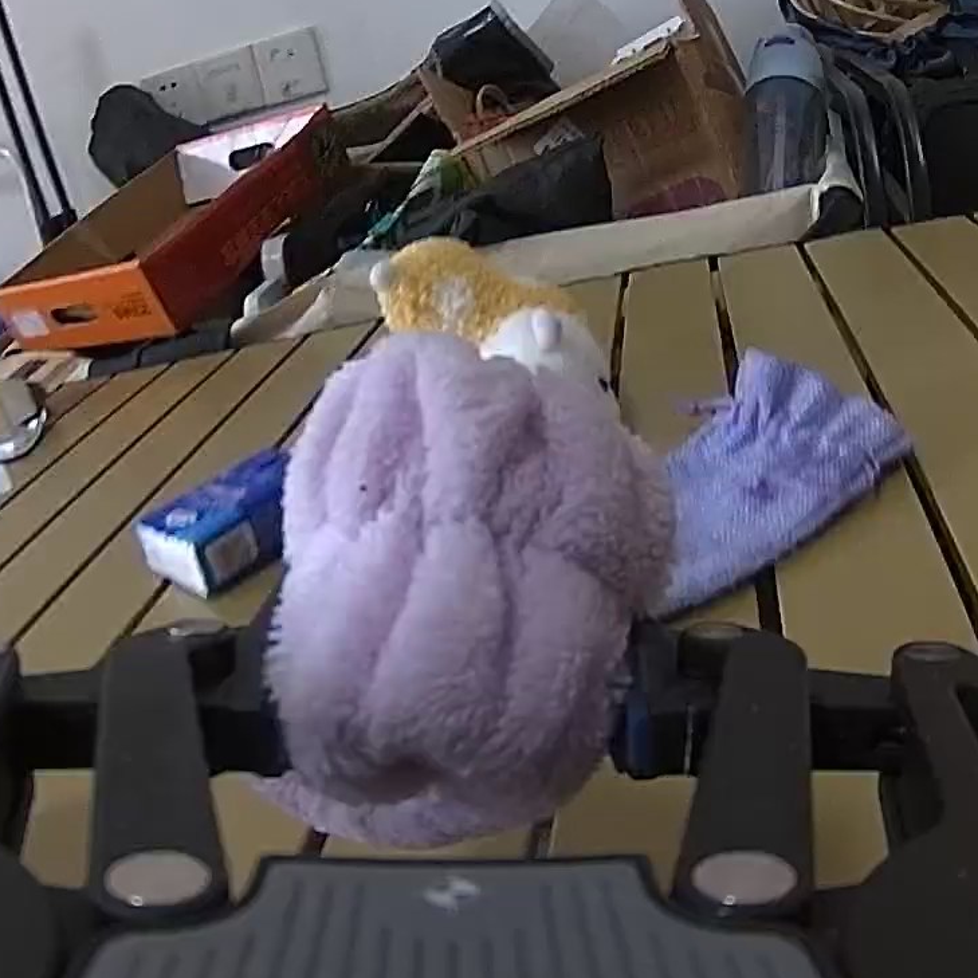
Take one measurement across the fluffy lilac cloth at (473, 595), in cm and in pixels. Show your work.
Actual size ≈ 4.0 cm
Edges: (284, 577), (639, 611)
Size in pixels = √((639 - 284)² + (611 - 577)²) = 357 px
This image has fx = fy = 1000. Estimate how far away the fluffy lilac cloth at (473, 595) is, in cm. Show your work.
Depth = focal length · actual size / size in pixels = 1000 · 4.0 / 357 = 11.2 cm
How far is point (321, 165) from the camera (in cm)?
100.1
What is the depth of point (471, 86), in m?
1.039
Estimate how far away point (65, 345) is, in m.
0.875
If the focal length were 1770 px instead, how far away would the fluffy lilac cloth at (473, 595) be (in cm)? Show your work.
Depth = focal length · actual size / size in pixels = 1770 · 4.0 / 357 = 19.8 cm
